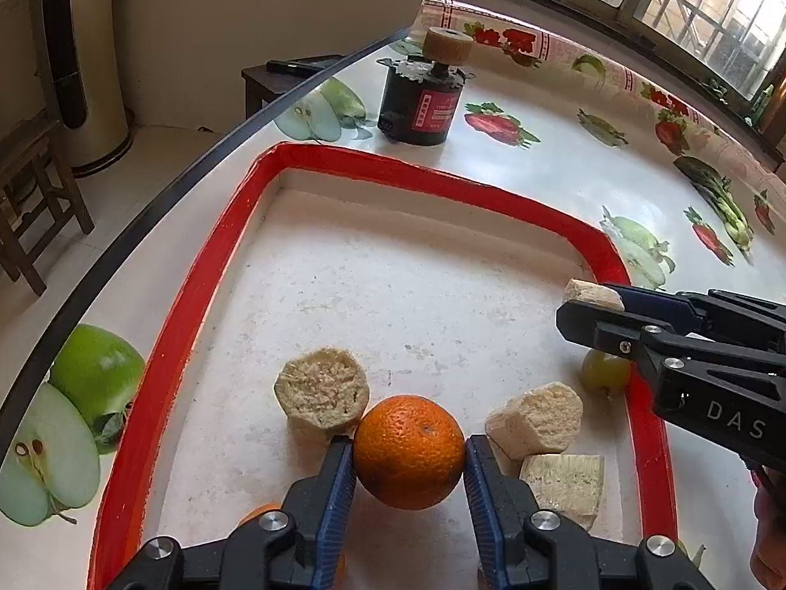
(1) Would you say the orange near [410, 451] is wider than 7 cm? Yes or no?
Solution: no
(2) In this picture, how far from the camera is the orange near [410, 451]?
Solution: Along the camera's viewing axis, the orange near [410, 451] is 107 mm out.
